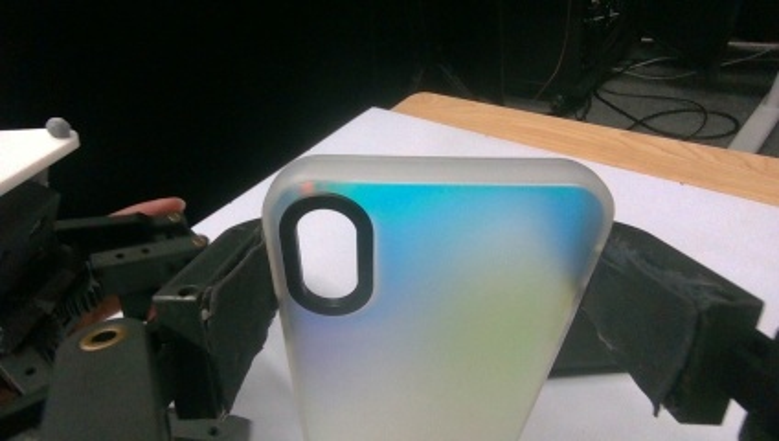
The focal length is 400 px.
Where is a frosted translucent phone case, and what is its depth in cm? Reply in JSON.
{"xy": [423, 353], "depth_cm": 9.3}
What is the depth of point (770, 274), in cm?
26.5
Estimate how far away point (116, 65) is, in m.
0.75
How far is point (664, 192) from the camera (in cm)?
33.8
